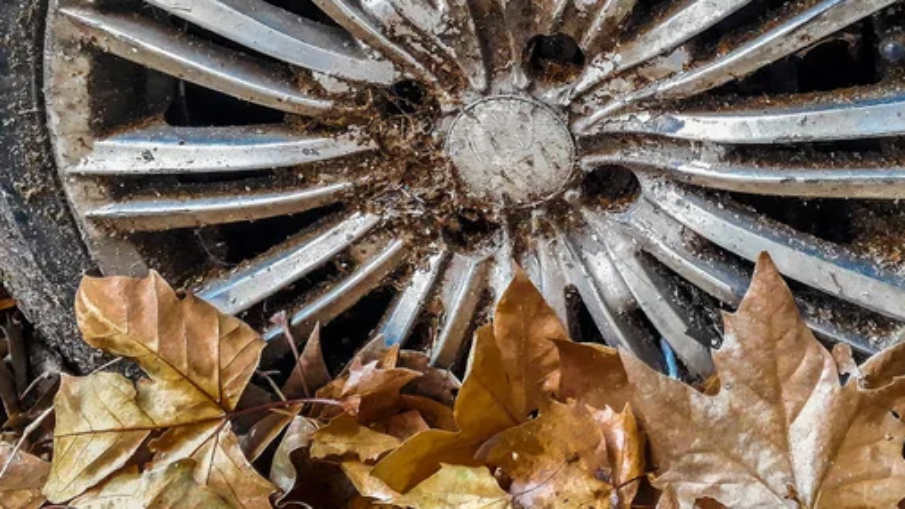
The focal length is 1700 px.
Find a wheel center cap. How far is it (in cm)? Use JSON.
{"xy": [511, 149], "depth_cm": 75.4}
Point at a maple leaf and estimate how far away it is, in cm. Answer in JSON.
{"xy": [490, 388], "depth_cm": 73.9}
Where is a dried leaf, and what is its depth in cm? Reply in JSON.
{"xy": [171, 337], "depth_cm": 75.9}
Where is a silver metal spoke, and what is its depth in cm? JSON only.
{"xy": [809, 119], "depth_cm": 72.6}
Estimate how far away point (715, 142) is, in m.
0.739
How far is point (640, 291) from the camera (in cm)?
77.2
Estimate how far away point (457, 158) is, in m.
0.760
